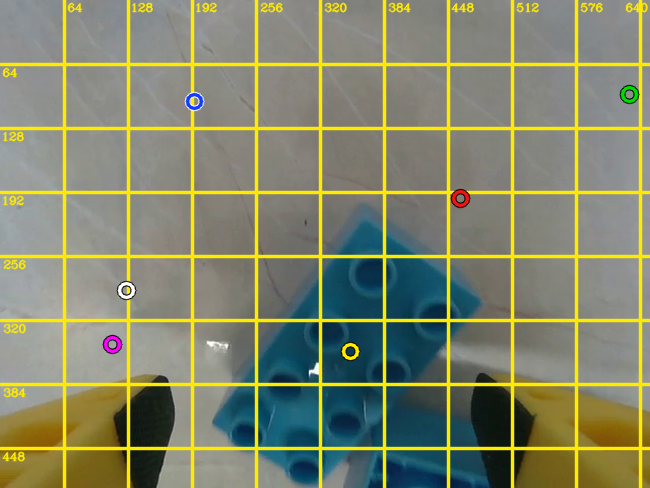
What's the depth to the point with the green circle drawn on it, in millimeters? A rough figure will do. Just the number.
87
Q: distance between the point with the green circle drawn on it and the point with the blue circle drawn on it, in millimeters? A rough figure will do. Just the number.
99
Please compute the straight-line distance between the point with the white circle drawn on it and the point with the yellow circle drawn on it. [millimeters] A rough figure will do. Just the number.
65
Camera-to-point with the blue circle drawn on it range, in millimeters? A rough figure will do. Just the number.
95
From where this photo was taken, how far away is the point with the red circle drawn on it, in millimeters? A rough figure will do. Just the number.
96
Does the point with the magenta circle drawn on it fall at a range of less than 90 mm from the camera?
no
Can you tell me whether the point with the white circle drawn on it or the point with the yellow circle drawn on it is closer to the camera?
point with the yellow circle drawn on it
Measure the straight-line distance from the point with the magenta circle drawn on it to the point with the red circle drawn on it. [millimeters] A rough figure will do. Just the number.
104
